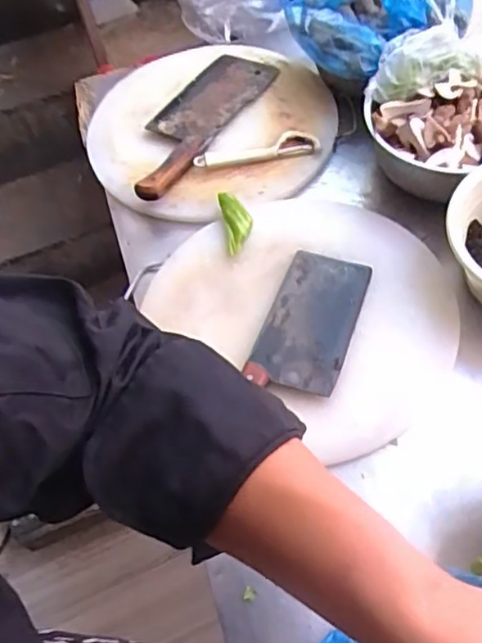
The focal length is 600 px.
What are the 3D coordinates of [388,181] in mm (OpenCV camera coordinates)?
(204, -188, 836)

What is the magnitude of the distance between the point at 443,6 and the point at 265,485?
0.816 meters

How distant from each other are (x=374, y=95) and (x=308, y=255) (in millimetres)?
235

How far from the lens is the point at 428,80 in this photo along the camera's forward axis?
0.805 metres

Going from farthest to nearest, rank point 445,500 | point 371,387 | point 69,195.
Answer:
point 69,195 > point 371,387 > point 445,500

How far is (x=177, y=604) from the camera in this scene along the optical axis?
4.458 ft

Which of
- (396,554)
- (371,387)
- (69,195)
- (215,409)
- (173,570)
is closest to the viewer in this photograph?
(396,554)

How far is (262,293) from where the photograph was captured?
2.382 ft

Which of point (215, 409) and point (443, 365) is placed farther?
point (443, 365)

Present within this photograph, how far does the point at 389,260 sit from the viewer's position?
735 millimetres

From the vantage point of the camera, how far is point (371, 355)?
2.196ft

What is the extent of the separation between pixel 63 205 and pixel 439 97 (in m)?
1.070

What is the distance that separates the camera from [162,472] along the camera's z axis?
0.303m

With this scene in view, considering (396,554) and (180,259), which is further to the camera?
(180,259)

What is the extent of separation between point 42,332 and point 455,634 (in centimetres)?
23.9

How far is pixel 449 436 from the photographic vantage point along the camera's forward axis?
0.613 m

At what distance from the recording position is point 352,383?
2.124 feet

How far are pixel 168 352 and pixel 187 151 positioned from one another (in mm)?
579

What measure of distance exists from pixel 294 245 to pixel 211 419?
486mm

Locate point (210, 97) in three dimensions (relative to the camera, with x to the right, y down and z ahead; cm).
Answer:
(-4.0, -32.1, 93.7)

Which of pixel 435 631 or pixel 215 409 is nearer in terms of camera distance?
pixel 435 631

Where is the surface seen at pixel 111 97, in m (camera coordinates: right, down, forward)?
(-0.188, -0.327, 0.971)

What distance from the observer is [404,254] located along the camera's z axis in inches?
28.96
